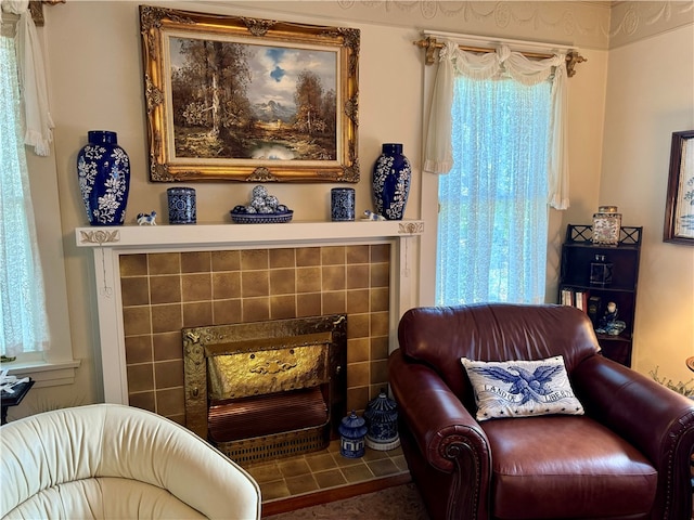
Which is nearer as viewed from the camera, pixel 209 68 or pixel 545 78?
pixel 209 68

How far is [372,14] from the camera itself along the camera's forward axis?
8.60ft

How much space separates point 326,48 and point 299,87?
0.25 meters

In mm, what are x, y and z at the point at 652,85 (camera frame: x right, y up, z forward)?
(1833, 1052, 2914)

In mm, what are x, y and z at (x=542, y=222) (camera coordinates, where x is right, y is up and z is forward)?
(1257, 240, 3115)

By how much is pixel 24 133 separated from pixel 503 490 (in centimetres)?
244

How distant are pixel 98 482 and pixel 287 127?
1.80 metres

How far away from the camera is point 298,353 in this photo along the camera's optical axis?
266 cm

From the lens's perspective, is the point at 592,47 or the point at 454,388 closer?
the point at 454,388

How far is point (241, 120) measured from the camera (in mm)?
2469

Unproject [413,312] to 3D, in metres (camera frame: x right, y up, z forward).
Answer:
(0.33, -0.26, 2.41)

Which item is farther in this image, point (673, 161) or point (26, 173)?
point (673, 161)

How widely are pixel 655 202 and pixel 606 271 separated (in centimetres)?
49

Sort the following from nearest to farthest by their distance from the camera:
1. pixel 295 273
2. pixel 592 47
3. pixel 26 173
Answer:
pixel 26 173 < pixel 295 273 < pixel 592 47

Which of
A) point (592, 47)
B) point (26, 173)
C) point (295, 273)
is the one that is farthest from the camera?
point (592, 47)

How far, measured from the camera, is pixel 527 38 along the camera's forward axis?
2943 mm

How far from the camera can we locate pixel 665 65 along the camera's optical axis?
112 inches

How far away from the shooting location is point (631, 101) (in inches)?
120

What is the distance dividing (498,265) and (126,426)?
89.6 inches

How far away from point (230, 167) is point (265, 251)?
467 millimetres

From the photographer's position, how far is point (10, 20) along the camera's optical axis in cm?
207

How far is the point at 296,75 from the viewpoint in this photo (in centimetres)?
253

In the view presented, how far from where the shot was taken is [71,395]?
7.79 feet
